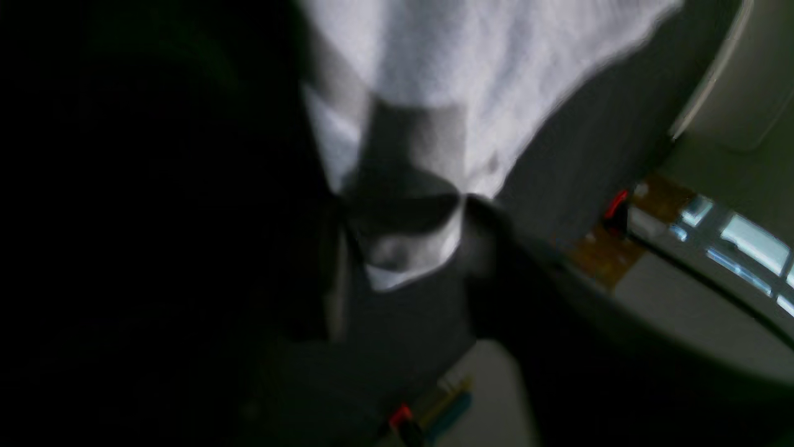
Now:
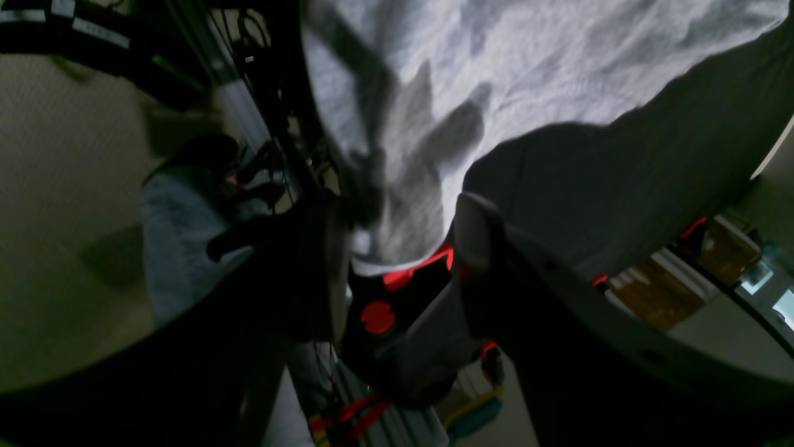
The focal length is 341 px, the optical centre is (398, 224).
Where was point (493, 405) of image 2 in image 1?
[464, 399]
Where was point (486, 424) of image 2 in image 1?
[463, 415]
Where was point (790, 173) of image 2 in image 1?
[711, 125]
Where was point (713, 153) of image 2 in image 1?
[616, 138]
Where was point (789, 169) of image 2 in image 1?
[709, 120]
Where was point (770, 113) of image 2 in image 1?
[679, 71]
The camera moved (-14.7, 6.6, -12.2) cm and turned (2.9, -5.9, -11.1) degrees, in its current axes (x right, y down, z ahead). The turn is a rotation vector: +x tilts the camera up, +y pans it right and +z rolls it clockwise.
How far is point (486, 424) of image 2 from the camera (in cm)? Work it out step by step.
In image 1: (463, 415)
Lens distortion: small
Without the rotation = (463, 415) rotated by (-2.9, 5.9, 11.1) degrees = (461, 455)
Disparity in y = 455 − 424 = 31 px
Pixels from centre = 455 − 224 = 231 px
Depth = (focal length × move down − pixels from centre × move ahead) / disparity = (341 × 6.6 − 231 × (-12.2)) / 31 = (2250.6 − (-2818.2)) / 31 = 5068.8 / 31 = 163.5 cm
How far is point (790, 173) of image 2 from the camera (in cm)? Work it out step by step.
In image 1: (711, 125)
Lens distortion: too large to triangulate
Estimated depth ≈ 61.4 cm
